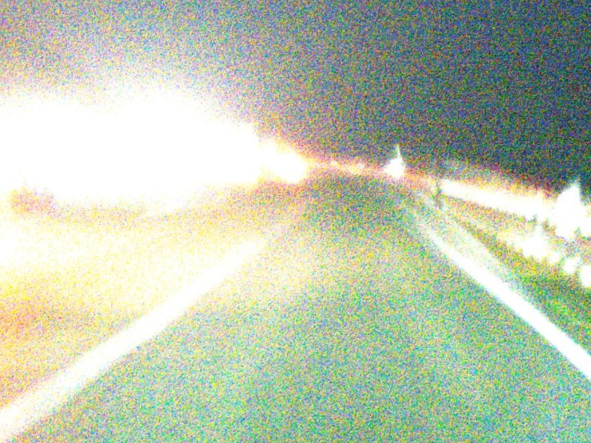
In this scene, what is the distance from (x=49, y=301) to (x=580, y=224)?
752 cm

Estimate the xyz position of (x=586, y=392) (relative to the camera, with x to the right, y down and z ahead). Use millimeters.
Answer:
(2009, 1127, 8044)

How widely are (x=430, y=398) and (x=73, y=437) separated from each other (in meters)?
2.44

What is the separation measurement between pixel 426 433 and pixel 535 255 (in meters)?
13.4

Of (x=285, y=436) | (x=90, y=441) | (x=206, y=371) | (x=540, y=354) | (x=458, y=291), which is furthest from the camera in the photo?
(x=458, y=291)

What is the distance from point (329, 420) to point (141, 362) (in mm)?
2316

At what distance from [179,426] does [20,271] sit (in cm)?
949

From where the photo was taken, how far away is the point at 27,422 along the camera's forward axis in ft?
22.4

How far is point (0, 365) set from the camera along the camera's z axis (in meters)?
8.58

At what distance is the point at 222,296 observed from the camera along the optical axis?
12899 millimetres

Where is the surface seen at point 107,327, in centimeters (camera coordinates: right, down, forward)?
(-167, 89, 1050)

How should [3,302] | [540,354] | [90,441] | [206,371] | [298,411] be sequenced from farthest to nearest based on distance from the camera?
1. [3,302]
2. [540,354]
3. [206,371]
4. [298,411]
5. [90,441]

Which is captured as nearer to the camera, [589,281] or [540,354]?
[540,354]

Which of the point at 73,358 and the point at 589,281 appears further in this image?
the point at 589,281

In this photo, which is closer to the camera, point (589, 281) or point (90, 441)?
point (90, 441)

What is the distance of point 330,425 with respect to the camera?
6.97m

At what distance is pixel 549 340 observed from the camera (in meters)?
10.4

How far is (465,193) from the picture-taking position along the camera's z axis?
35407 millimetres

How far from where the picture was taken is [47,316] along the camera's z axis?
11.2 m

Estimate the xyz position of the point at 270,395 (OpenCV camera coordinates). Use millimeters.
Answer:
(-159, 1096, 7793)

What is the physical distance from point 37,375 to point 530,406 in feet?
11.1

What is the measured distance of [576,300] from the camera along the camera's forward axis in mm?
13457

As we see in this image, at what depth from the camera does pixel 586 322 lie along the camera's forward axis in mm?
12081
